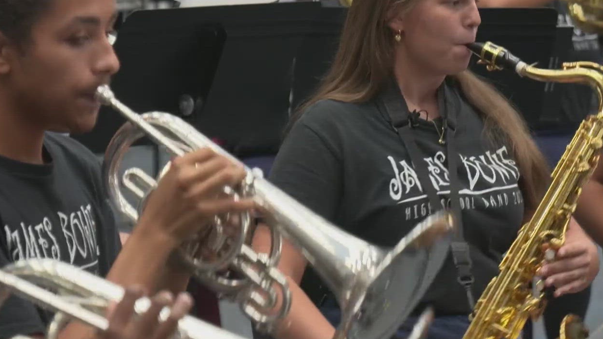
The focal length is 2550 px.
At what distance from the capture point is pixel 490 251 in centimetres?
544

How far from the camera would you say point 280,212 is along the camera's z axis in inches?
164

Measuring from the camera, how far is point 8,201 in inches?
169

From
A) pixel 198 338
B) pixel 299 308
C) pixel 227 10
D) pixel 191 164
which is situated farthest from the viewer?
pixel 227 10

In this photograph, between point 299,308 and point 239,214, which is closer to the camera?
point 239,214

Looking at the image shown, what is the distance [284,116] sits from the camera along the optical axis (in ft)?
25.1

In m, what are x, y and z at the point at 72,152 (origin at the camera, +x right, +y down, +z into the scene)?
(-0.43, -0.03, 4.81)

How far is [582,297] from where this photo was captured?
780 centimetres

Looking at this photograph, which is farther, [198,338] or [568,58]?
[568,58]

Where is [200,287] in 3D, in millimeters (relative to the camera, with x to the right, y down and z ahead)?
(-281, 330, 7131)

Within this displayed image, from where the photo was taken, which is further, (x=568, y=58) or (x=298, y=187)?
(x=568, y=58)

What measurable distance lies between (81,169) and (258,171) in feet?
2.18

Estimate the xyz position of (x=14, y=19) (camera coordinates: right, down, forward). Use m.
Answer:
(-0.50, -0.26, 4.45)

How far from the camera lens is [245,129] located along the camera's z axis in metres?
7.57

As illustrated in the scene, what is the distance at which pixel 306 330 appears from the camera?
16.1 feet

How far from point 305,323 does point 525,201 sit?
98cm

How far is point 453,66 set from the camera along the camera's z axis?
547cm

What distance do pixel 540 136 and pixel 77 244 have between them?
3984 mm

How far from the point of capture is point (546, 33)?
7.12 metres

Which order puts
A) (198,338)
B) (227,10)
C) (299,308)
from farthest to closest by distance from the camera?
(227,10)
(299,308)
(198,338)

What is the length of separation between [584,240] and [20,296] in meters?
2.30

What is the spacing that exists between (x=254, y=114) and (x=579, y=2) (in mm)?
2085

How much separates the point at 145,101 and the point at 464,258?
219 cm
